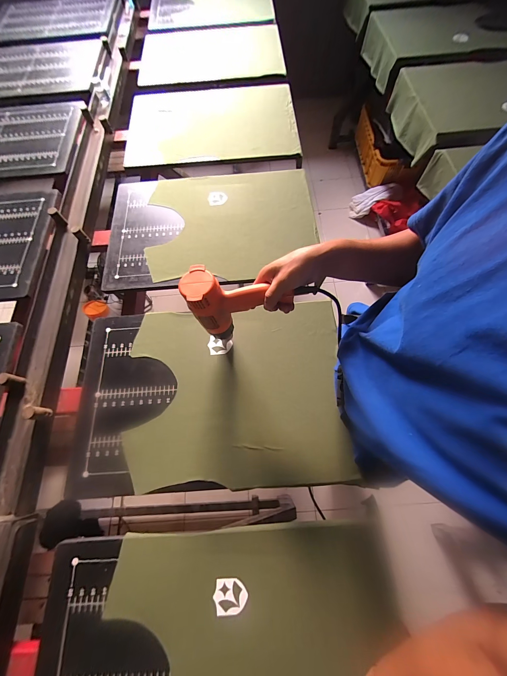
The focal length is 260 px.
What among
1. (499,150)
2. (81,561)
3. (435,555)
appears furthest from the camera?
(435,555)

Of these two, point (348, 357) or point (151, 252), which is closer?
point (348, 357)

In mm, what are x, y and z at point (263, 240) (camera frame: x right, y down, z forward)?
(28, -271, 723)

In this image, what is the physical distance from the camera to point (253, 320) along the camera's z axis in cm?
62.4

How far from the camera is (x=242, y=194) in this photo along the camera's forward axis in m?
0.783

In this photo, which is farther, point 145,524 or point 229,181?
point 145,524

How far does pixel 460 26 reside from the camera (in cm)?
100.4

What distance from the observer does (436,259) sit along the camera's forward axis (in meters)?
0.273

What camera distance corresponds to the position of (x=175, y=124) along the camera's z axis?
0.985 metres

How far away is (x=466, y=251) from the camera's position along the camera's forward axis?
0.793 feet

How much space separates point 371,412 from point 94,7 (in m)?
1.959

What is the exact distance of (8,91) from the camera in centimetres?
99.3

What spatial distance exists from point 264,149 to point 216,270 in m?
0.479

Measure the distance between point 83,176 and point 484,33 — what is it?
5.072 feet

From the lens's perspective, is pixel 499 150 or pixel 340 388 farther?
pixel 340 388

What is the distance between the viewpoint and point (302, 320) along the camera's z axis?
2.028ft

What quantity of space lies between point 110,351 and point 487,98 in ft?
4.806

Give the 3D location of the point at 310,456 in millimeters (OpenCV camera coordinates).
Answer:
(114, 237, 523)

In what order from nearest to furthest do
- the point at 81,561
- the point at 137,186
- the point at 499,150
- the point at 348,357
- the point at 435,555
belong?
the point at 499,150
the point at 348,357
the point at 81,561
the point at 435,555
the point at 137,186

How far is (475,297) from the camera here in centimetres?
22.6

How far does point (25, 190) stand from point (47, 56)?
0.702m

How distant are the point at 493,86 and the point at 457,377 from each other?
1.308 meters

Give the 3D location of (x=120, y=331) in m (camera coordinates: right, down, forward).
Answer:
(-0.326, -0.016, 0.638)
